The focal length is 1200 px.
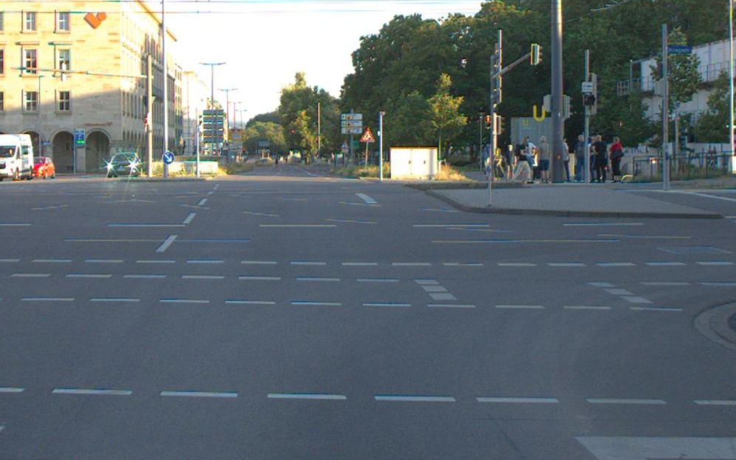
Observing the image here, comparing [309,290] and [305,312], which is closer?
[305,312]

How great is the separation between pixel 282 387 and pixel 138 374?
3.46 feet

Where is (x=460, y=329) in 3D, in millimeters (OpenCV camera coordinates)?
(832, 852, 10985)

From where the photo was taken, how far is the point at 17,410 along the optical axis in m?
7.10

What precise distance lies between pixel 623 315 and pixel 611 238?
8426 mm

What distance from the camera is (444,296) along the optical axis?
13024 mm

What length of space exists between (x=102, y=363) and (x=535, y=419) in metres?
3.24

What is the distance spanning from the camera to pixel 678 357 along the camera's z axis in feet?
31.5

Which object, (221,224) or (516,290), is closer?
(516,290)

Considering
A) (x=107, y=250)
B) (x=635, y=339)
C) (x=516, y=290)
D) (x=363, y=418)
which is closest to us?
(x=363, y=418)

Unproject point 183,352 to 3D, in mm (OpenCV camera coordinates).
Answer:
(-1429, 905, 9252)

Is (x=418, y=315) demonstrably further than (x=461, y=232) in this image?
No

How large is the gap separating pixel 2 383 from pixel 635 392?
4225mm

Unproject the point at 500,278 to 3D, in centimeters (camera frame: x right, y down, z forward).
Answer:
(162, 56, 1483)

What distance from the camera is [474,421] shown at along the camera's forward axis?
7170 millimetres

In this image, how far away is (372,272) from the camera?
50.2 ft

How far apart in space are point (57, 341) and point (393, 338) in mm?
2790

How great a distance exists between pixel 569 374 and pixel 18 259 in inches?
380

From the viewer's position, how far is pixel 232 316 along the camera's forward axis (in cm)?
1128

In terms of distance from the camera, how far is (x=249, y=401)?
7.54 meters

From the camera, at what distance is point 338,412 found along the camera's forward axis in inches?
287

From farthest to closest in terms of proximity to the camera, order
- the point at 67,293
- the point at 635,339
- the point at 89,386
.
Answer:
1. the point at 67,293
2. the point at 635,339
3. the point at 89,386

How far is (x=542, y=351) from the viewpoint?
9833mm
